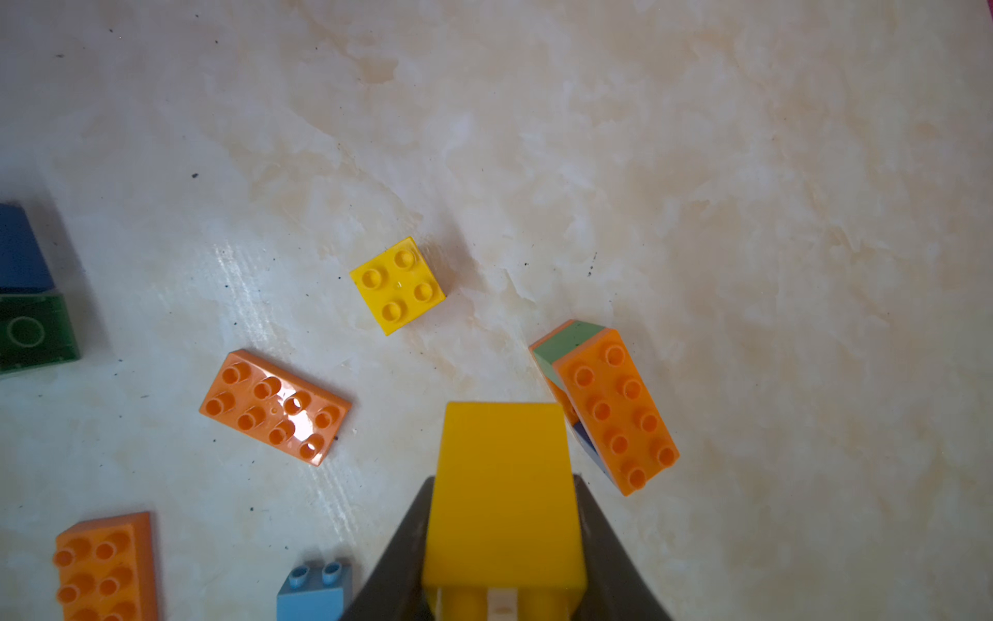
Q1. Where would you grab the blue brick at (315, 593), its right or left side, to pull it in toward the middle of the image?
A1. right

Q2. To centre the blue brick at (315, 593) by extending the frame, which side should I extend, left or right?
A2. left

